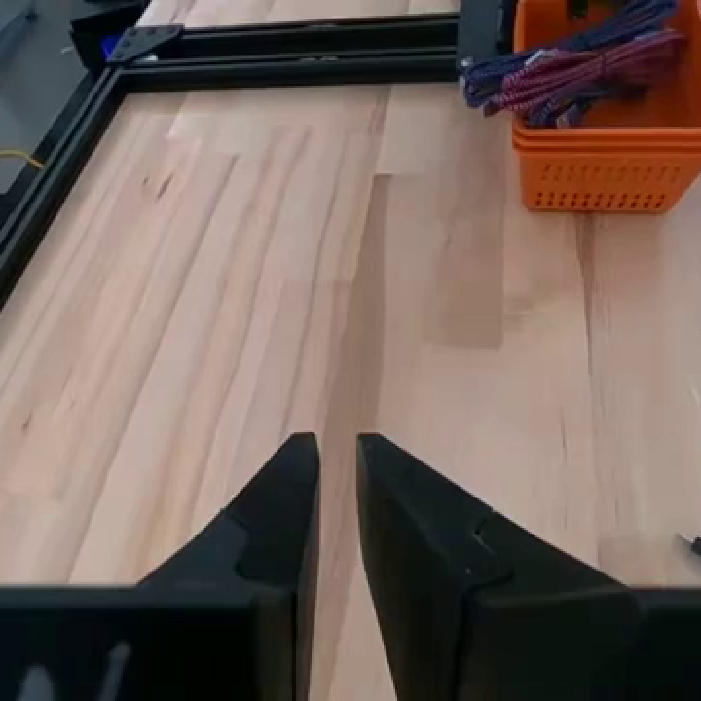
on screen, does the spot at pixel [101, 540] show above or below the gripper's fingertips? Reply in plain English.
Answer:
The spot at pixel [101, 540] appears below the gripper's fingertips in the image.
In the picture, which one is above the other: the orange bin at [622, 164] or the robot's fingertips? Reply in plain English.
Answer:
The orange bin at [622, 164] appears above the robot's fingertips in the picture.
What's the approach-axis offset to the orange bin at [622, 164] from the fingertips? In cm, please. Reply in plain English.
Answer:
In the gripper's forward direction, the gap from the tips to the orange bin measures 28.5 centimetres.
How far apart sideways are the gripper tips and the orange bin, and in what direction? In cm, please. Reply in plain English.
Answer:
Relative to the jaws, the side-to-side position of the orange bin is 18.6 centimetres right.
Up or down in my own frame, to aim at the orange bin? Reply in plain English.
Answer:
To line up on the orange bin, the camera view shows the gripper should go up.
